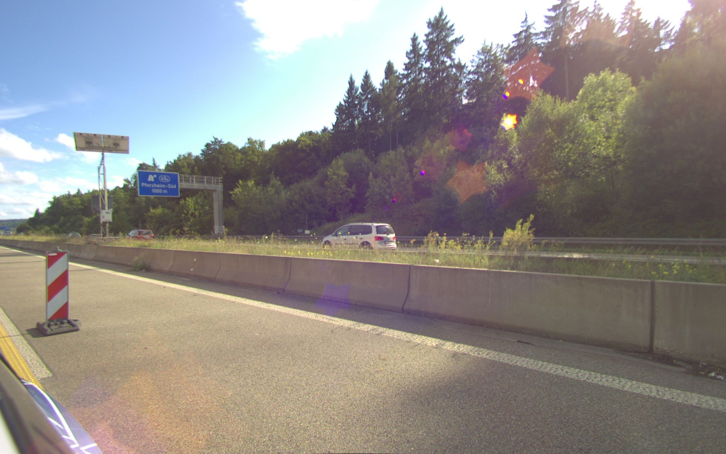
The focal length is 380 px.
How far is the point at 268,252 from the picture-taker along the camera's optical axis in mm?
10281

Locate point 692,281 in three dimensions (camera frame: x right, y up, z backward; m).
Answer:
(3.83, -0.62, -4.31)

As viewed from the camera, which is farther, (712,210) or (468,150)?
(468,150)

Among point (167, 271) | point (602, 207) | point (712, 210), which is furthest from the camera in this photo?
point (602, 207)

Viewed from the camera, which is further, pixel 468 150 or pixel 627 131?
pixel 468 150

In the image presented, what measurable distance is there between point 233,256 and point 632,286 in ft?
31.2

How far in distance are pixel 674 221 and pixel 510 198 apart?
915 cm

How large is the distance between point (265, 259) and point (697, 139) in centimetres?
2404

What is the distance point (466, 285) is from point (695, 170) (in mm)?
20431

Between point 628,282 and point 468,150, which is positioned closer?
point 628,282

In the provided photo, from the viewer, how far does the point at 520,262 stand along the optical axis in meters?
6.30

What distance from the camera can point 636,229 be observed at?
73.7 ft

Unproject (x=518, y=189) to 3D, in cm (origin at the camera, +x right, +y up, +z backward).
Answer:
(1136, 245, -2659)

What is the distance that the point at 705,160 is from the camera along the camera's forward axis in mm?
18535

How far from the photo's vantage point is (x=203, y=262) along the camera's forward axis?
12.2m

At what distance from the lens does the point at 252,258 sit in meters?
10.4

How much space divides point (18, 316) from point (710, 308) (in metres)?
10.5

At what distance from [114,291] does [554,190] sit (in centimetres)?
2486

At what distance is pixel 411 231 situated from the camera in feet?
54.3

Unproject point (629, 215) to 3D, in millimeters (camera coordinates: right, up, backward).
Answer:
(16190, 618, -22461)

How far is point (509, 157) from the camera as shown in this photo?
30835 mm

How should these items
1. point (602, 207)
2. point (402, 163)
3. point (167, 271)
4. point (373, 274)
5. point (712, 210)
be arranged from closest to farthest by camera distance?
point (373, 274) < point (167, 271) < point (712, 210) < point (602, 207) < point (402, 163)

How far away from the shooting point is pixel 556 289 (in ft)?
16.9
